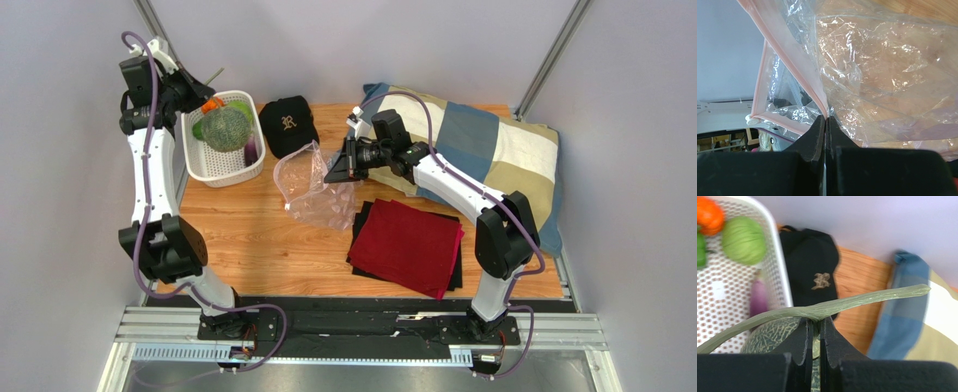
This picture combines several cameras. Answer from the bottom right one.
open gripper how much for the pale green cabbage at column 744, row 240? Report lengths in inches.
3.3 inches
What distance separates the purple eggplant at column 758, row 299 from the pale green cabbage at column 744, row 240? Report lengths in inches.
4.9 inches
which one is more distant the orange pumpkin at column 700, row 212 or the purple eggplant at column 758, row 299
the purple eggplant
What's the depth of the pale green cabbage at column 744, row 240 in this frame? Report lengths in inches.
14.8 inches
